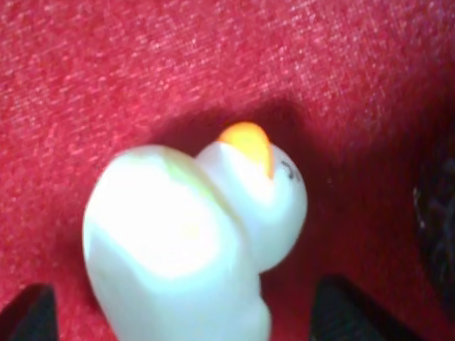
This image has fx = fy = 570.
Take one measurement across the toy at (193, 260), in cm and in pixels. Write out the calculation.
True size ≈ 4.0 cm
Edge pixels: (92, 284), (296, 237)
Size in pixels = sqrt((296 - 92)^2 + (284 - 237)^2) = 209 px
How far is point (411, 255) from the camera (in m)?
0.13
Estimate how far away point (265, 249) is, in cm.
10.6
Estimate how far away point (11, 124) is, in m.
0.12
